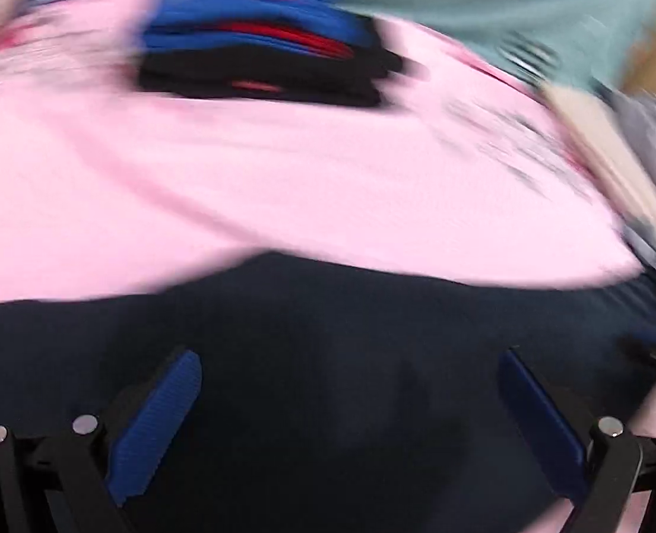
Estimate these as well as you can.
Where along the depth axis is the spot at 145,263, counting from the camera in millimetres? 180 mm
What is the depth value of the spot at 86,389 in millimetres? 116 mm
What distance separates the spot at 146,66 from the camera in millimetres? 245 mm
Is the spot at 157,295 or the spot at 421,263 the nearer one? the spot at 157,295
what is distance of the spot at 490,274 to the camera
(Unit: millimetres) 261 mm
